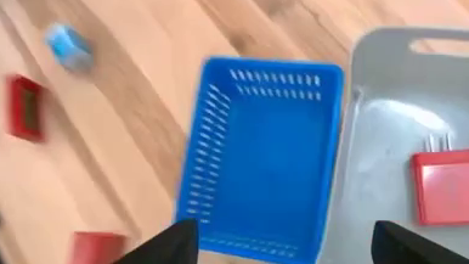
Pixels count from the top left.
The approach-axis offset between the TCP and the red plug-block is 6.9 in.
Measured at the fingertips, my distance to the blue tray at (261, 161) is 9.8 in.
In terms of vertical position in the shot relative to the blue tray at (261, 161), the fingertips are further down.
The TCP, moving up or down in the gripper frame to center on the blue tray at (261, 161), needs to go 2.5 in down.
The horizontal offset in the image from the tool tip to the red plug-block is 5.4 in to the right.
